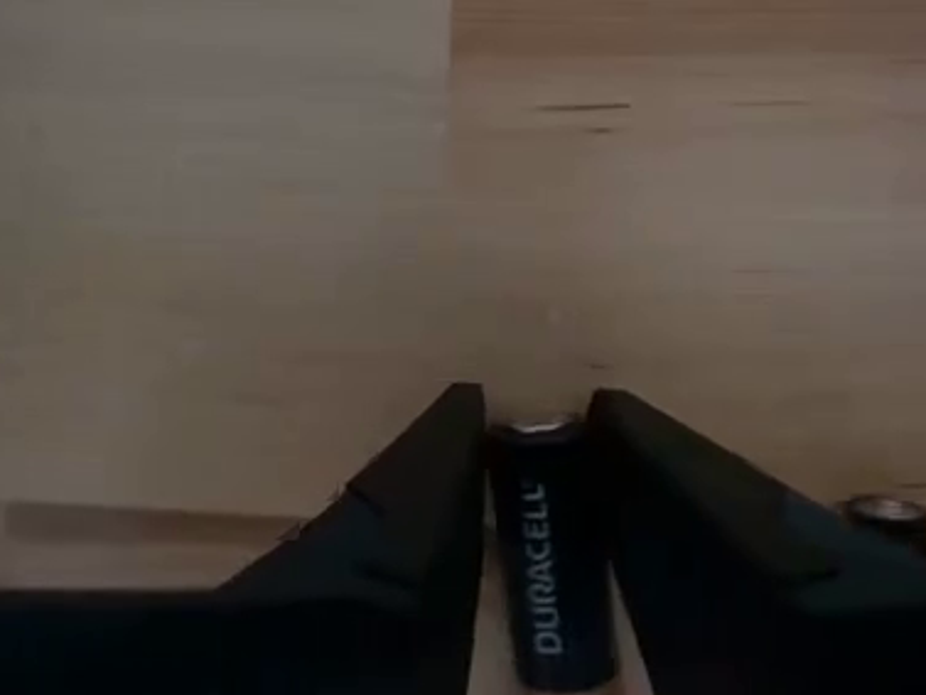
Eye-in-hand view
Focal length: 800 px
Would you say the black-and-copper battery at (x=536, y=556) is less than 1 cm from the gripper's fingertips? no
